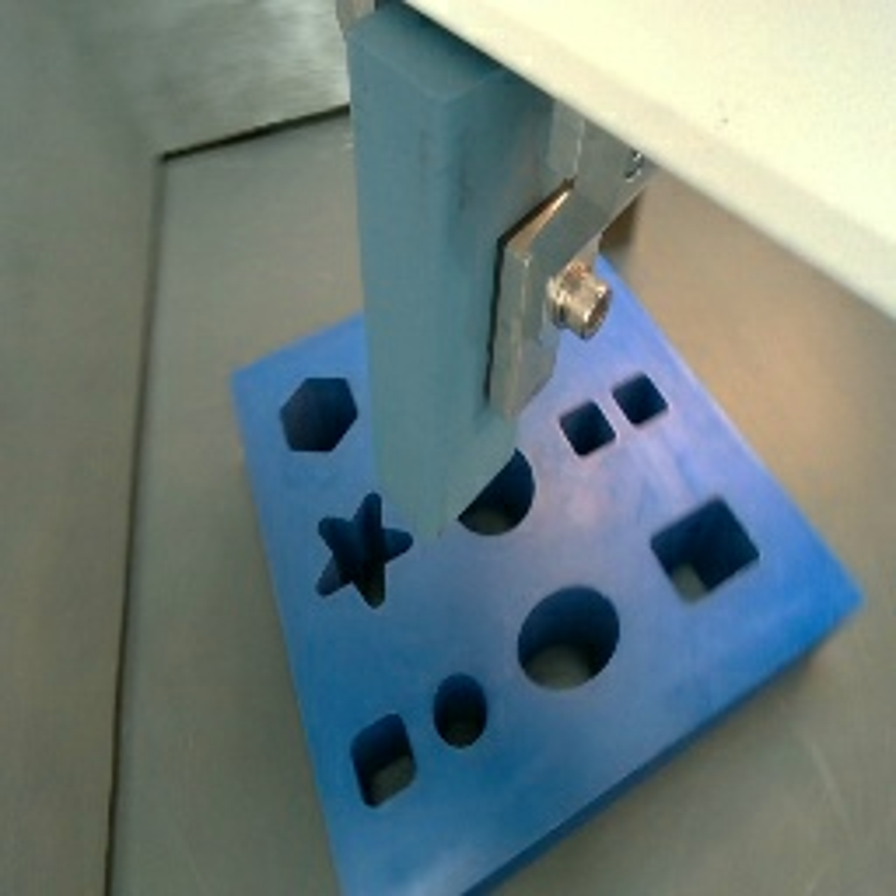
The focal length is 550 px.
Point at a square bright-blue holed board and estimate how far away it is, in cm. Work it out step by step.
Pixel: (750, 607)
Endpoints: (285, 632), (801, 518)
Apparent size = √((801 - 285)² + (632 - 518)²) = 528 px
True size ≈ 23.6 cm
Depth = focal length × true size / apparent size = 550 × 23.6 / 528 = 24.6 cm
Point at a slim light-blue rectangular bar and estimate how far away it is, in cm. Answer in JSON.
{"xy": [449, 264], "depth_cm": 10.8}
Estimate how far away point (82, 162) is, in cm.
42.5
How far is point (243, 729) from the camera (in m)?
0.270
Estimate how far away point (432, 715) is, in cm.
21.9
